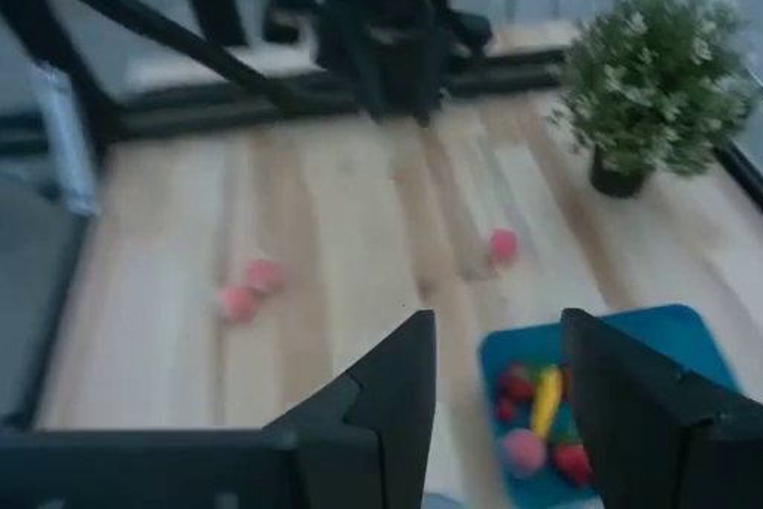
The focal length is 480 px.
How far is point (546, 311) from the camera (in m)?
0.464
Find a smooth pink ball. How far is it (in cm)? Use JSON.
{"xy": [235, 299], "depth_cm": 45.9}
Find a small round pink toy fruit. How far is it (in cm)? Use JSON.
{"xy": [522, 447], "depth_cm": 35.6}
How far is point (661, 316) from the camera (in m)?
0.399
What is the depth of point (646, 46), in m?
0.413
